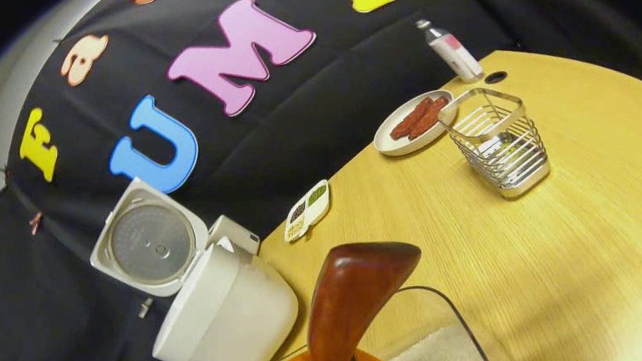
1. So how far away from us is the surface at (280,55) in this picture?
The camera is 66.3 centimeters from the surface at (280,55).
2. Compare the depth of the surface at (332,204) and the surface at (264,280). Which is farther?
The surface at (332,204), by depth.
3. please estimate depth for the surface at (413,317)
Approximately 22.0 centimeters.
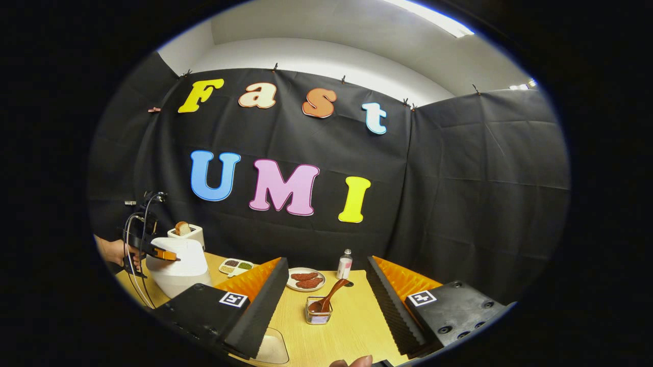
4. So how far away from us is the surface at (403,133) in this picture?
The camera is 111.4 centimeters from the surface at (403,133).
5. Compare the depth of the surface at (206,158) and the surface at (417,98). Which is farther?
The surface at (417,98), by depth.
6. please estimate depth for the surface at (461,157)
Approximately 73.2 centimeters.
